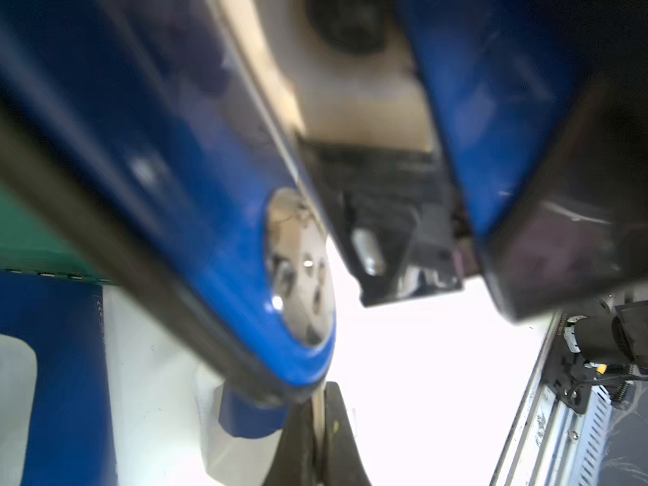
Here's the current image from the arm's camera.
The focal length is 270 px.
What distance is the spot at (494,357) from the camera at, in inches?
around 15.6 in

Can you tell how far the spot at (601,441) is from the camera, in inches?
around 15.7 in

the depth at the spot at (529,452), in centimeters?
around 36.6 cm

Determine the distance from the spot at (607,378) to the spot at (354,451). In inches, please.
around 21.6 in

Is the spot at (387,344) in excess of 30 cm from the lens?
yes

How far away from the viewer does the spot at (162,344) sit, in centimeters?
around 28.4 cm

